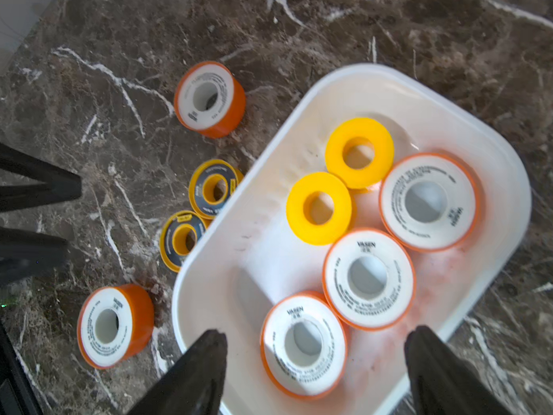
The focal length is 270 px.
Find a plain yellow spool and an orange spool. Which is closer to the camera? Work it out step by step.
Plain yellow spool: at (318, 234), depth ≈ 22.2 cm
Orange spool: at (210, 96), depth ≈ 29.5 cm
Compare the depths: 22.2 < 29.5
Answer: plain yellow spool
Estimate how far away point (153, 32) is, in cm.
34.4
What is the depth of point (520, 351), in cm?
19.7
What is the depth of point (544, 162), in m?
0.21
